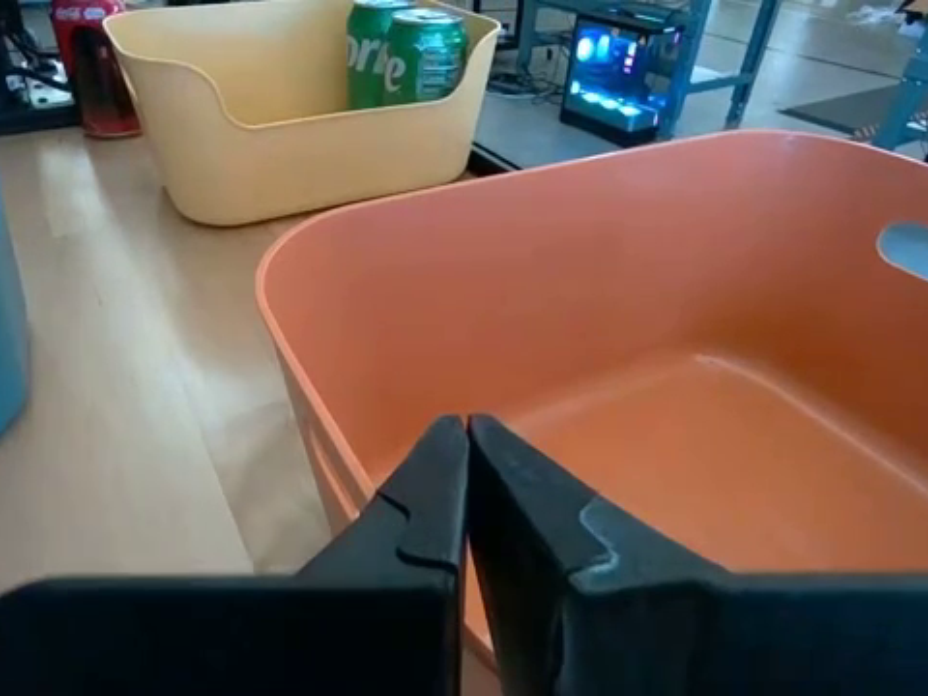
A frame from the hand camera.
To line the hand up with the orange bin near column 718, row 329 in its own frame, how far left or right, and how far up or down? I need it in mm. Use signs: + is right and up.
(+154, -52)
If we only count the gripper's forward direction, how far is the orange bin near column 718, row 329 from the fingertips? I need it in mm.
215
